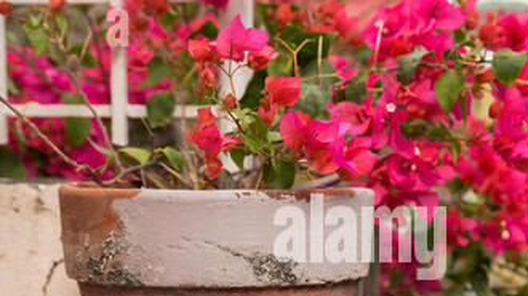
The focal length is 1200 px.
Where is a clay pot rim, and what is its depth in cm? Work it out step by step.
Location: (197, 194)
Opposite edges: (60, 191), (370, 191)
Size in the image = 370 − 60 = 310 px
True size ≈ 30.6 cm
Depth = focal length × true size / size in the image = 1200 × 30.6 / 310 = 118.5 cm
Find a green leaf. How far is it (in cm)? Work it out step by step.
Location: (448, 90)
Opposite edges: (445, 112), (453, 71)
Size in the image = √((453 − 445)² + (112 − 71)²) = 42 px
True size ≈ 4.4 cm
Depth = focal length × true size / size in the image = 1200 × 4.4 / 42 = 125.7 cm
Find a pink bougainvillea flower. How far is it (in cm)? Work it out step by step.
Location: (210, 141)
Opposite edges: (204, 108), (216, 176)
Size in the image = √((216 − 204)² + (176 − 108)²) = 69 px
True size ≈ 6.6 cm
Depth = focal length × true size / size in the image = 1200 × 6.6 / 69 = 114.8 cm
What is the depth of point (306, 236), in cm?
114.7
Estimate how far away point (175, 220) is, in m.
1.12
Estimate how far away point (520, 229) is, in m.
1.56
